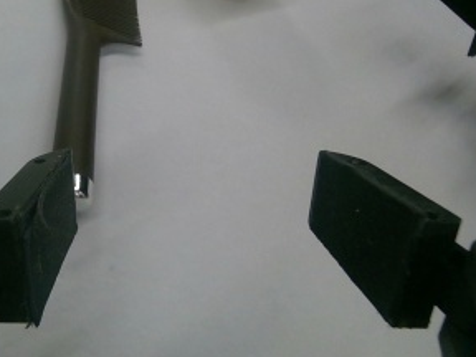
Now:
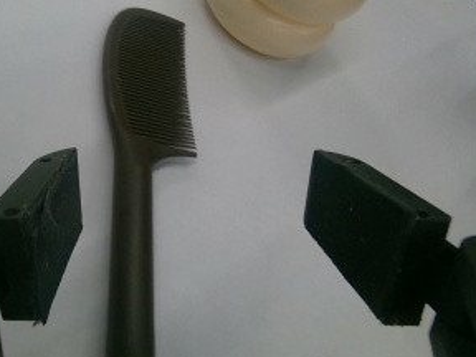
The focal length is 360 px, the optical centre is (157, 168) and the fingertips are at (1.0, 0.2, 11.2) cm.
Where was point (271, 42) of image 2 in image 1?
out of view
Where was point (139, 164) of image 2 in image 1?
[88, 45]
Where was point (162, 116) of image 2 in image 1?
[112, 7]
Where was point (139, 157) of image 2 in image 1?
[89, 40]
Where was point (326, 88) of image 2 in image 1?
[267, 20]
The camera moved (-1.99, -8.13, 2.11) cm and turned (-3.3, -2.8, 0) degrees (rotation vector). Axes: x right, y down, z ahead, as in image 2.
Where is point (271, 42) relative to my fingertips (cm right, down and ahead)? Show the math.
Match in image 1: out of view, so can't triangulate
Estimated depth ≈ 24.0 cm
Right of the camera = (x - centre x) · depth / focal length = (271 - 157) · 24.0 / 360 = 7.6 cm
Down from the camera = (y - centre y) · depth / focal length = (42 - 168) · 24.0 / 360 = -8.4 cm
From the fingertips = (right, down, depth) - fingertips = (7.6, -8.4, 24.0) - (1.0, 0.2, 11.2) = (6.6, -8.6, 12.8) cm
Is that point where the fingertips would close? no
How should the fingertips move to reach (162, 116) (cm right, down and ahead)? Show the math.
Match in image 1: (112, 7)
Lens distortion: small
Without the rotation = (112, 7) rotated by (3.3, 2.8, 0) degrees = (129, -18)
Shift in y = -18 - 116 = -134 px
Pixels from centre = -18 - 168 = -186 px
Depth = (focal length · move down - pixels from centre · move ahead) / shift = (360 · (-8.13) - (-186) · 2.11) / (-134) = (-2926.8 - (-392.46)) / (-134) = -2534.34 / (-134) = 18.9 cm
Right of the camera = (x - centre x) · depth / focal length = (162 - 157) · 18.9 / 360 = 0.3 cm
Down from the camera = (y - centre y) · depth / focal length = (116 - 168) · 18.9 / 360 = -2.7 cm
From the fingertips = (right, down, depth) - fingertips = (0.3, -2.7, 18.9) - (1.0, 0.2, 11.2) = (-0.7, -2.9, 7.7) cm
Is that point where the fingertips would close? no
